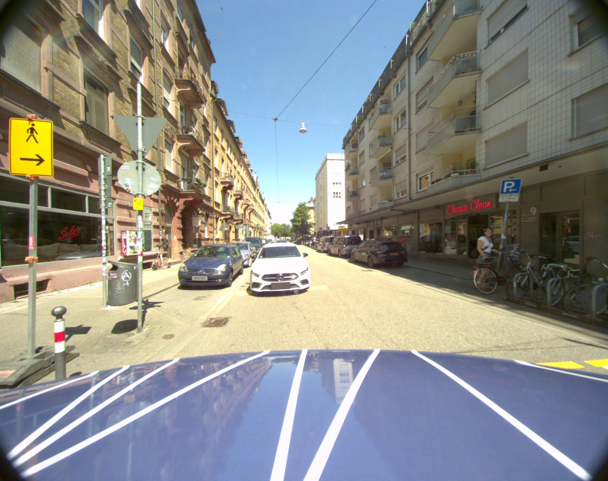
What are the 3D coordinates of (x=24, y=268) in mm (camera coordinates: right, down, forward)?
(-7175, 653, 5465)

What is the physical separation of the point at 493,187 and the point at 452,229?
14.4ft

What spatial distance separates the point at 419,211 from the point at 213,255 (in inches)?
553

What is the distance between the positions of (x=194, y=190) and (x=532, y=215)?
18.4m

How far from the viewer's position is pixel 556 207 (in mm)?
7702

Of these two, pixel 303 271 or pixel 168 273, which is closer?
pixel 303 271

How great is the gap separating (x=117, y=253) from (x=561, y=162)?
1528 centimetres

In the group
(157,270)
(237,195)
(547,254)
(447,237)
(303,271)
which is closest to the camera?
(303,271)

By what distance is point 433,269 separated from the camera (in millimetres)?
10545

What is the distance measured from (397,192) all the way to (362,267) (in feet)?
29.0

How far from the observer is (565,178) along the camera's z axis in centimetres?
718

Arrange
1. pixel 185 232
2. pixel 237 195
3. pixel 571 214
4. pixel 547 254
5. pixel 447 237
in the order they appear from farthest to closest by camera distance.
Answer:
pixel 237 195 > pixel 185 232 > pixel 447 237 > pixel 547 254 > pixel 571 214

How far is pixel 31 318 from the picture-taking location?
4.48 metres

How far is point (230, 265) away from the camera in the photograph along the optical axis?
23.8 feet

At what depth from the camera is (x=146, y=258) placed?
391 inches

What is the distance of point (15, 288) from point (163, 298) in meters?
3.07

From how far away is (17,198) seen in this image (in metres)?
8.36

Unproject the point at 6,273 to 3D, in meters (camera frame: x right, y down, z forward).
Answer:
(-7.06, 0.71, 5.05)

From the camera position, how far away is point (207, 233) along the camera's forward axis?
63.4 ft

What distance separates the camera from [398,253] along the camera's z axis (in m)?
10.3

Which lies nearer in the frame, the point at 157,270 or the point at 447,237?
the point at 157,270

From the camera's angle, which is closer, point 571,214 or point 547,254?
point 571,214

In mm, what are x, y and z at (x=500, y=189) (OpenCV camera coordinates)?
(8123, -2211, 8877)
